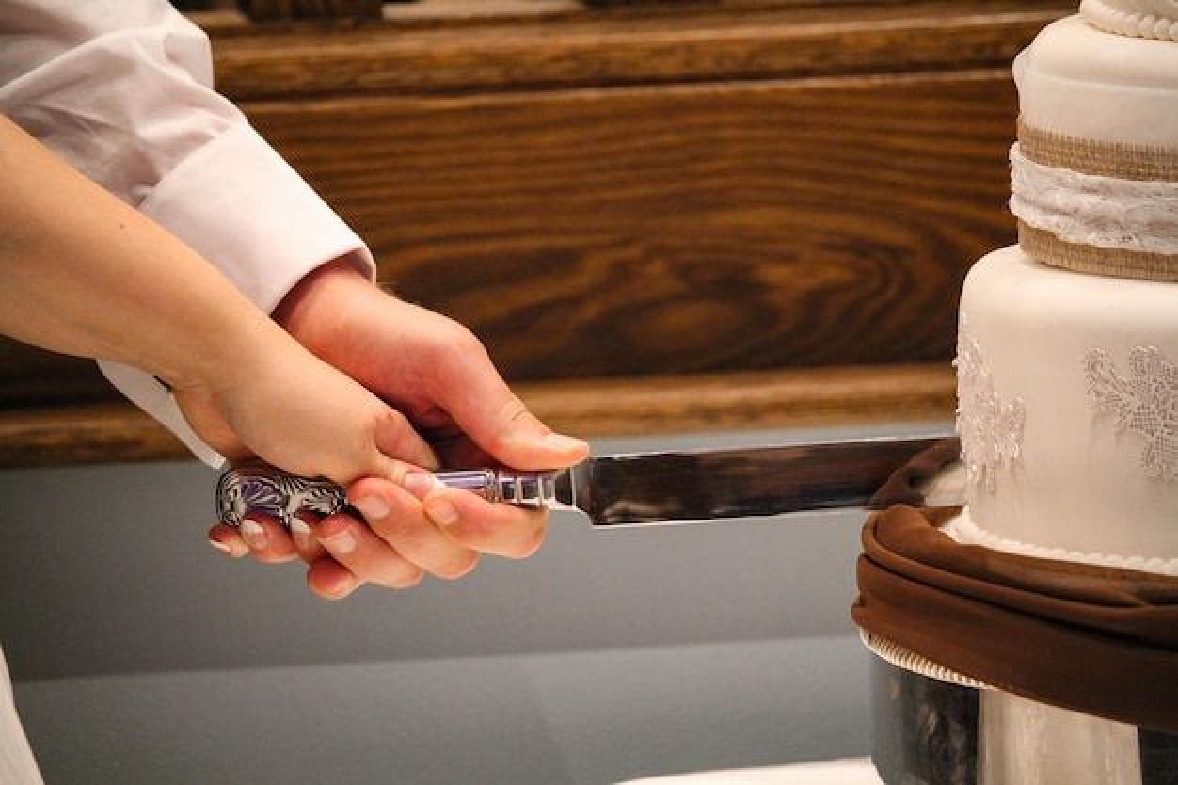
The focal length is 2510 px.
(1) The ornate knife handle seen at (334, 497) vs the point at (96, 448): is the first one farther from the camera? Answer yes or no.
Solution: No.
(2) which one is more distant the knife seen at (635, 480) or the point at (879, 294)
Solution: the point at (879, 294)
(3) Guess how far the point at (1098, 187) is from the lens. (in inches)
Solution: That's 32.8 in.
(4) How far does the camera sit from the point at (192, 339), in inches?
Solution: Somewhere near 36.5 in.
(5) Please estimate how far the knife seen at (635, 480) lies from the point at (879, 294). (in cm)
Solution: approx 41.6 cm
